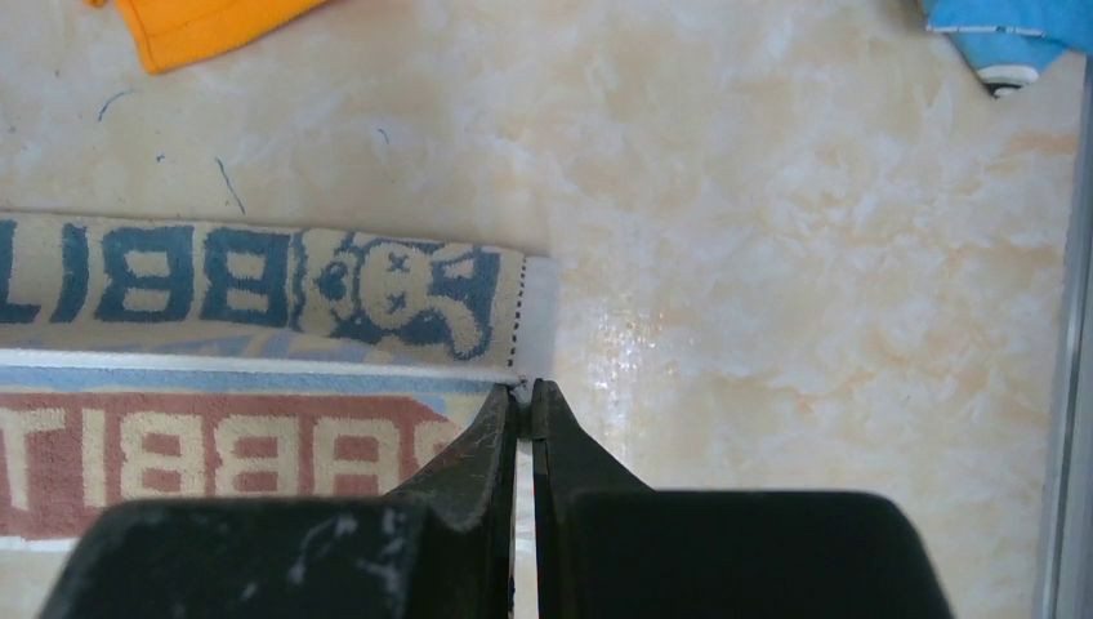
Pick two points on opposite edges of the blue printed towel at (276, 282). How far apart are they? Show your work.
Actual size ~ 5.3 cm
Edge pixels: (272, 356), (279, 228)
Apparent size = sqrt((279 - 272)**2 + (356 - 228)**2) = 128 px
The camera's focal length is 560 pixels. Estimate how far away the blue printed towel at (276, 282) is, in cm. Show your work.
Distance = focal length * actual size / apparent size = 560 * 5.3 / 128 = 23.2 cm
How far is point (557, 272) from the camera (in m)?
0.239
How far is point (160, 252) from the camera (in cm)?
22.4
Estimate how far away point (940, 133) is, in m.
0.247
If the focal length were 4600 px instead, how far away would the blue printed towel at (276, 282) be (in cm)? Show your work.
Distance = focal length * actual size / apparent size = 4600 * 5.3 / 128 = 190.5 cm
